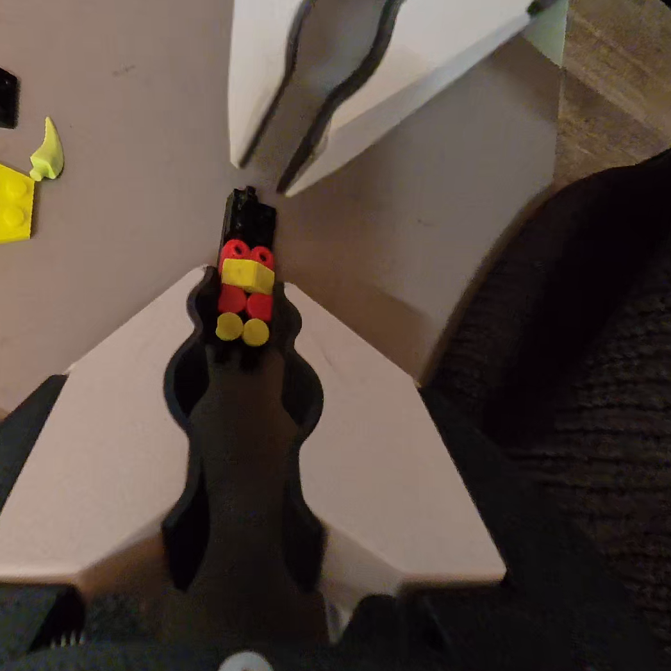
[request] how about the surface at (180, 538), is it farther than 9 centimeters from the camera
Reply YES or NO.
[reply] NO
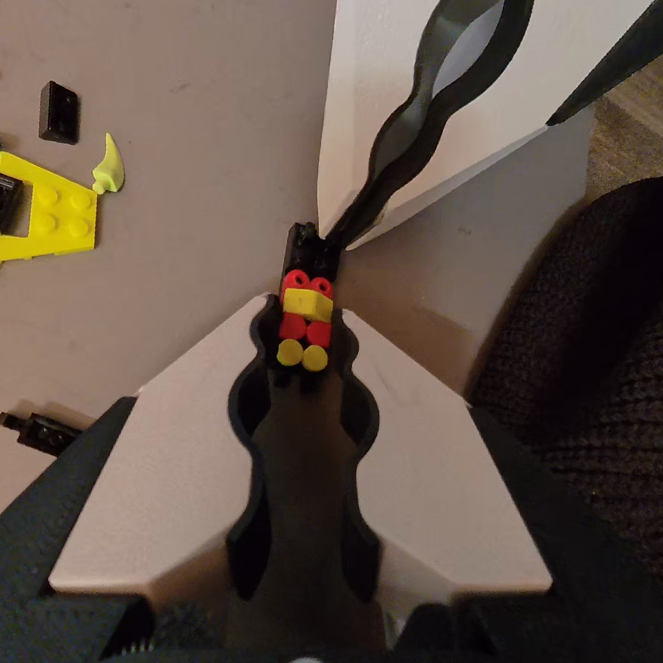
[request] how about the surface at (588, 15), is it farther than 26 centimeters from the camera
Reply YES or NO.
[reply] NO
